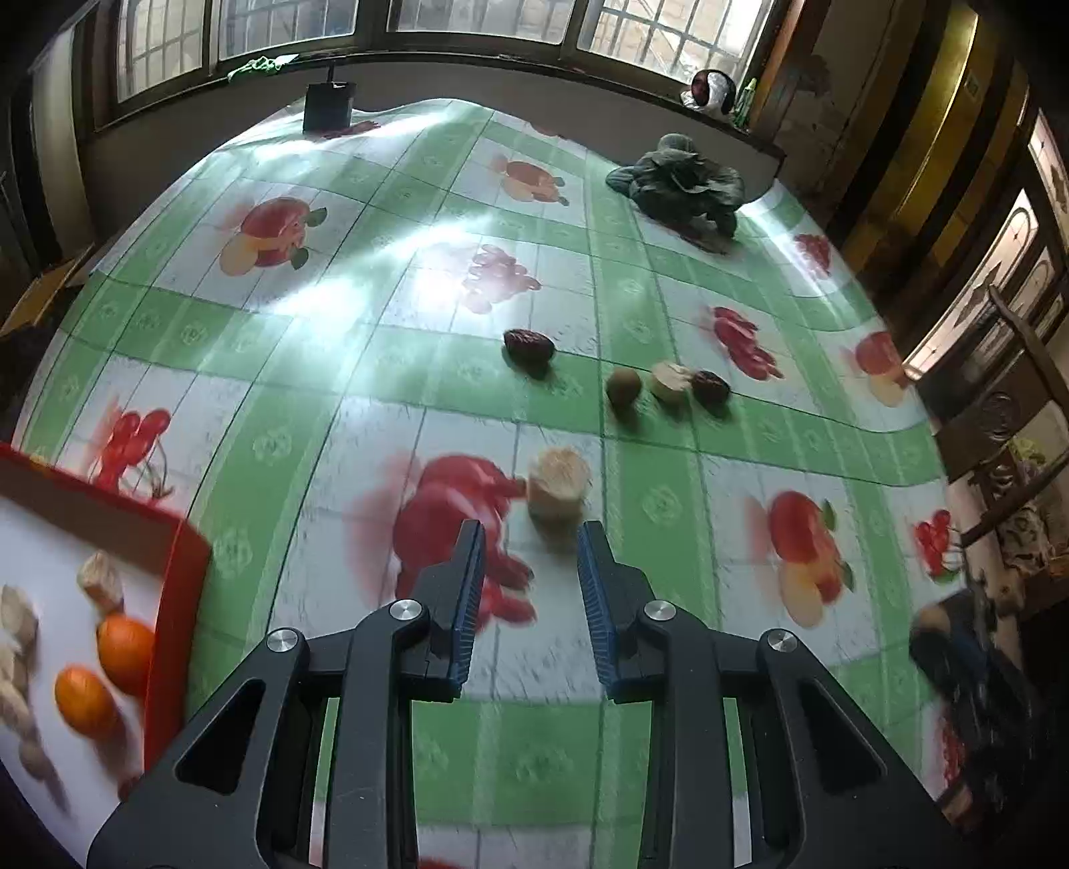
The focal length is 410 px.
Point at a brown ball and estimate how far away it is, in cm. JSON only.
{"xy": [625, 384], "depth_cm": 22.5}
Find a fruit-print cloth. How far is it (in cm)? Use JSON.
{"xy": [280, 363], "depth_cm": 21.0}
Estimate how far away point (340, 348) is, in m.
0.224
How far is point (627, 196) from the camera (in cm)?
45.1
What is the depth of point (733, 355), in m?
0.300
